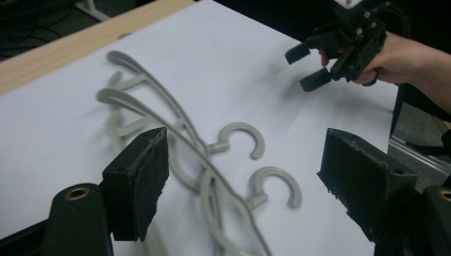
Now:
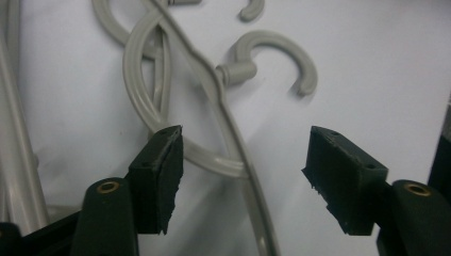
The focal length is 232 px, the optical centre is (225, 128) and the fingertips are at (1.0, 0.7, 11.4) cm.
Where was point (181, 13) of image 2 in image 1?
[217, 159]
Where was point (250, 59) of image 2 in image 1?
[263, 190]
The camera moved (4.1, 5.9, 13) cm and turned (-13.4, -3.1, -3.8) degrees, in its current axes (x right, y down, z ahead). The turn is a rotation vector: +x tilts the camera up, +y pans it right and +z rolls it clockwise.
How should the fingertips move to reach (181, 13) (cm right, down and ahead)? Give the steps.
Match in image 1: (217, 159)
Lens distortion: small
Corrected for the turn = (217, 159) rotated by (13.4, 3.1, 3.8) degrees = (229, 104)
Parallax in y = 104 - 13 = 91 px
Pixels from centre = 104 - 128 = -24 px
Depth = (focal length * move down - pixels from centre * move ahead) / parallax = (232 * 5.9 - (-24) * 13) / 91 = (1368.8 - (-312)) / 91 = 1680.8 / 91 = 18.5 cm
Right of the camera = (x - centre x) * depth / focal length = (181 - 225) * 18.5 / 232 = -3.5 cm
Down from the camera = (y - centre y) * depth / focal length = (13 - 128) * 18.5 / 232 = -9.2 cm
Offset = (right, down, depth) - fingertips = (-3.5, -9.2, 18.5) - (1.0, 0.7, 11.4) = (-4.5, -9.9, 7.1) cm
Between the fingers? no
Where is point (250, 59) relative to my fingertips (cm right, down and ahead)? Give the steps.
Match in image 1: (263, 190)
Lens distortion: small
Corrected for the turn = (263, 190) rotated by (13.4, 3.1, 3.8) degrees = (272, 137)
Parallax in y = 137 - 59 = 78 px
Pixels from centre = 137 - 128 = 9 px
Depth = (focal length * move down - pixels from centre * move ahead) / parallax = (232 * 5.9 - 9 * 13) / 78 = (1368.8 - 117) / 78 = 1251.8 / 78 = 16.0 cm
Right of the camera = (x - centre x) * depth / focal length = (250 - 225) * 16.0 / 232 = 1.7 cm
Down from the camera = (y - centre y) * depth / focal length = (59 - 128) * 16.0 / 232 = -4.8 cm
Offset = (right, down, depth) - fingertips = (1.7, -4.8, 16.0) - (1.0, 0.7, 11.4) = (0.7, -5.5, 4.6) cm
Between the fingers? no
